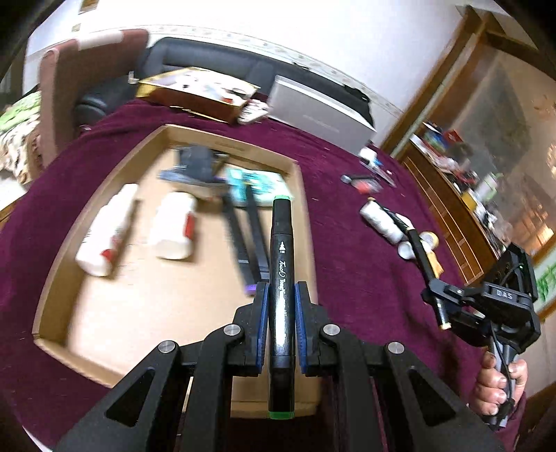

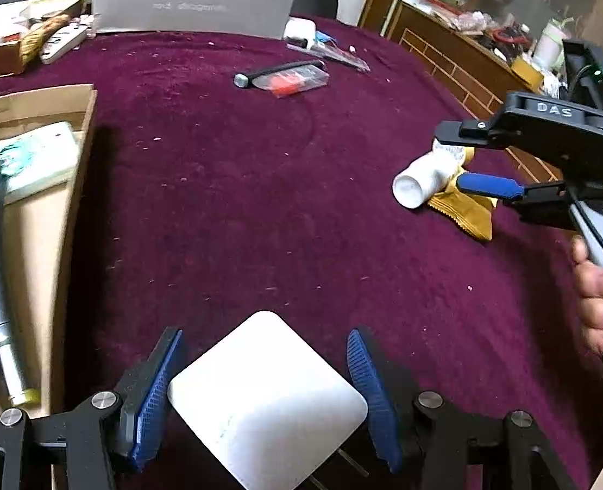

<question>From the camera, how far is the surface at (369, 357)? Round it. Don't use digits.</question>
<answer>Ten centimetres.</answer>
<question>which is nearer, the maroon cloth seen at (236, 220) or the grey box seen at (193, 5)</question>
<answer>The maroon cloth.</answer>
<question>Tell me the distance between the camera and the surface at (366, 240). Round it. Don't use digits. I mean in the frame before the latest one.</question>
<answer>Thirty-two centimetres.</answer>
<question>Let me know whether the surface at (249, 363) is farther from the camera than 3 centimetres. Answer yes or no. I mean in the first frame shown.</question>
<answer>Yes.</answer>
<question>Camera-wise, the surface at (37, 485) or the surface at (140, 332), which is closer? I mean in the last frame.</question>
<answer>The surface at (37, 485).</answer>
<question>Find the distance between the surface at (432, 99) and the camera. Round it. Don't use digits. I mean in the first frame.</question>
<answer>One hundred ten centimetres.</answer>
